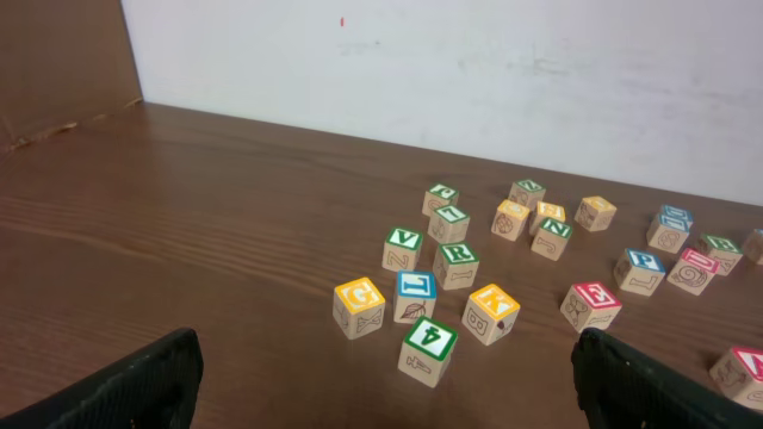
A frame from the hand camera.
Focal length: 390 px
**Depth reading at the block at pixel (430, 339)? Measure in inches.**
The block at pixel (430, 339) sits about 10.6 in away.

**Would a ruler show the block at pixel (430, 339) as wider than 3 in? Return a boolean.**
False

